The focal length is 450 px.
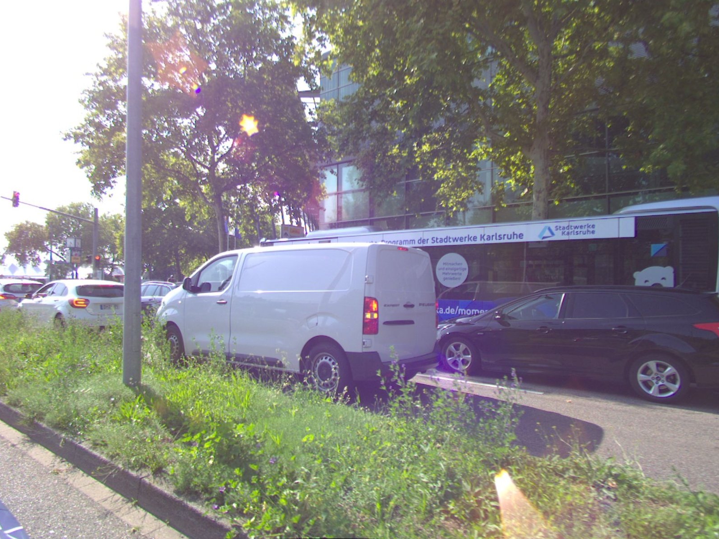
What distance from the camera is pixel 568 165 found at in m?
18.1

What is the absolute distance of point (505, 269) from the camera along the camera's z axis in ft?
37.2

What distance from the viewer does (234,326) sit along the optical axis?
20.1 feet

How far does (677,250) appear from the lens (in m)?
8.20

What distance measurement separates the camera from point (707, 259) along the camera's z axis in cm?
801

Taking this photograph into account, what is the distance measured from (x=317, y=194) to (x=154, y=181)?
1051 cm

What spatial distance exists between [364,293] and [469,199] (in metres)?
15.3

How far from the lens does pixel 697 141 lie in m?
10.6

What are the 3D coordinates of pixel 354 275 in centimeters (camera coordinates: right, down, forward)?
(-6, 6, 512)

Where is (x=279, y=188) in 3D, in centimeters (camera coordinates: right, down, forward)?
(-425, -416, 2353)

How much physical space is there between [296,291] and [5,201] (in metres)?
24.5

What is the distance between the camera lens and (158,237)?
165 feet

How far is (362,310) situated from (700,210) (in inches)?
262

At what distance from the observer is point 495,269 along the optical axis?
10.7 metres

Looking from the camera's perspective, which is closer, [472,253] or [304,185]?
[472,253]

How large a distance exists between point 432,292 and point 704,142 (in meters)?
8.99

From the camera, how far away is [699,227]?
8.20 metres

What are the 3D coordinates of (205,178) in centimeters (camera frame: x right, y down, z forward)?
(-806, -462, 2294)

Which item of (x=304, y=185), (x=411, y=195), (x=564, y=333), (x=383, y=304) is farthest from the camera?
(x=304, y=185)

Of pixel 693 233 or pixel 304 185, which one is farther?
pixel 304 185

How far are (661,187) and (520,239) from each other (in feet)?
46.6

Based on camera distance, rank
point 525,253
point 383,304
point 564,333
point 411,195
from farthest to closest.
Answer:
point 411,195 → point 525,253 → point 564,333 → point 383,304

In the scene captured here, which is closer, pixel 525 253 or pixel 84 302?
pixel 84 302
